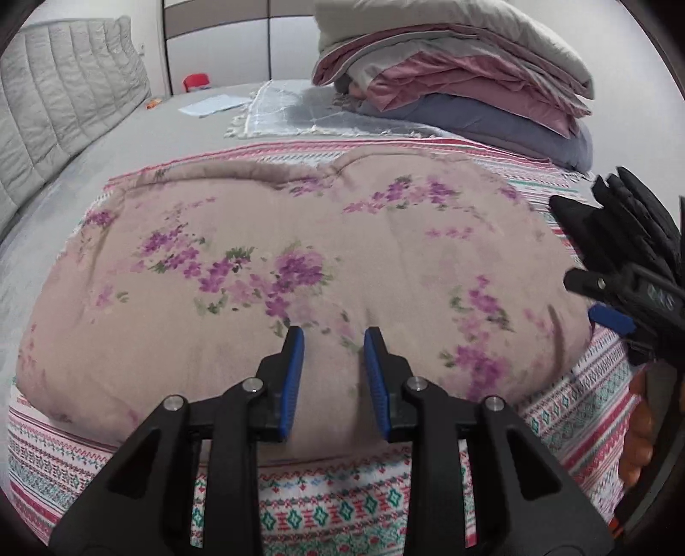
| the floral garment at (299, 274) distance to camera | 18.3 cm |
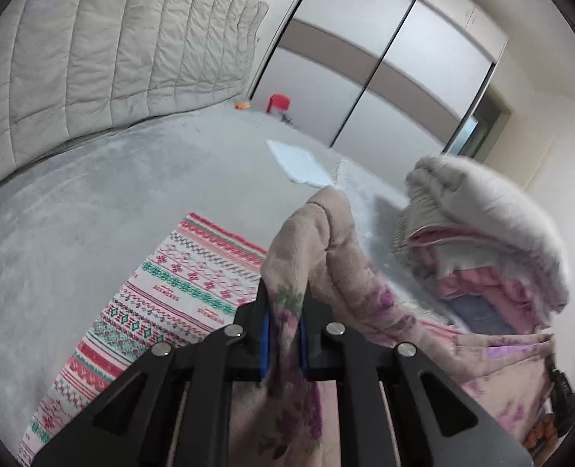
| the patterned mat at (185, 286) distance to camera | 32.7 cm |
